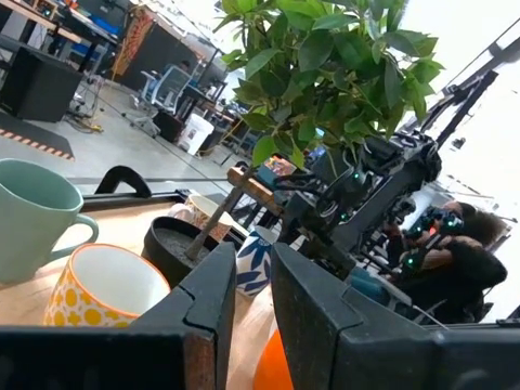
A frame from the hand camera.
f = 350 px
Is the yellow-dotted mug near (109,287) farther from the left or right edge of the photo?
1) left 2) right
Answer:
2)
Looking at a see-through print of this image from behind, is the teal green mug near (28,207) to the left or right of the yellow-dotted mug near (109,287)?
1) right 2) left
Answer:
1)
